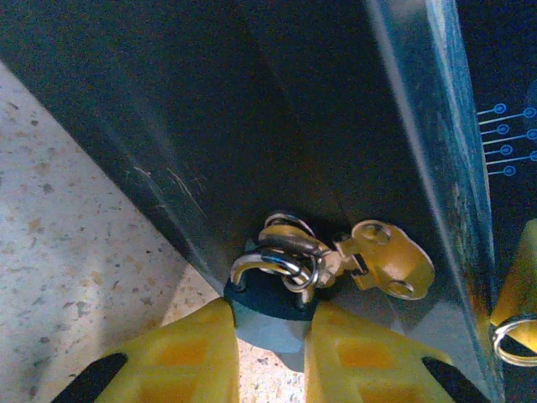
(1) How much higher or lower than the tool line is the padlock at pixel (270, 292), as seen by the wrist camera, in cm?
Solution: Up 1.4cm.
